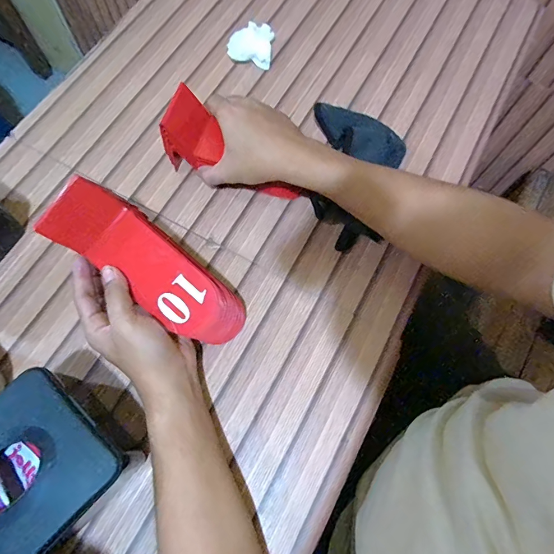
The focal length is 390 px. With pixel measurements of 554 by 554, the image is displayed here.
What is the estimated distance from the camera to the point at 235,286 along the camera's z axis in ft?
1.409

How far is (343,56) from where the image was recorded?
548 mm

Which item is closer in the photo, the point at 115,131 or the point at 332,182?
the point at 332,182

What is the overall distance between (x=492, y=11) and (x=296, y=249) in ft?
1.552

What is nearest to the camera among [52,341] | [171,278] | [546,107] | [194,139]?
[171,278]

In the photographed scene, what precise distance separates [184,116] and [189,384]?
0.288 metres

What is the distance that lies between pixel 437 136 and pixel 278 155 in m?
0.237

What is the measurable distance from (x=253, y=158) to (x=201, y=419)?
255 mm

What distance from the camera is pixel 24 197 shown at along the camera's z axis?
0.465 metres

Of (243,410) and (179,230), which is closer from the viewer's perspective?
(243,410)

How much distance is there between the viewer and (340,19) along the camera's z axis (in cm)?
57.3

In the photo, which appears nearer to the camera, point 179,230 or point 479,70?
point 179,230

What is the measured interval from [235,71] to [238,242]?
264 mm

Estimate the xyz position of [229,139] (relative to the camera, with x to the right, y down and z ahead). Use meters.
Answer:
(-0.050, -0.143, 0.409)

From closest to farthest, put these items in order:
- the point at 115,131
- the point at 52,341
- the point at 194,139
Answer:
the point at 52,341, the point at 194,139, the point at 115,131

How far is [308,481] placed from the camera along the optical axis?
14.48 inches

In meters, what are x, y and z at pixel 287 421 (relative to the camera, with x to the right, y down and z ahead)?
(0.010, 0.143, 0.386)

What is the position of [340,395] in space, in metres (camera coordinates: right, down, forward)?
(0.064, 0.119, 0.393)

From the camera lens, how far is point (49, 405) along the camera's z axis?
304mm

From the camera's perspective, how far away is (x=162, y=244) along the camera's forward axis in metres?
0.359

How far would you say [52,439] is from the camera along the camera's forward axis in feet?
0.966

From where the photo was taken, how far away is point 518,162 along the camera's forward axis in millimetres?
855

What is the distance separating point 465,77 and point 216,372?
0.513m
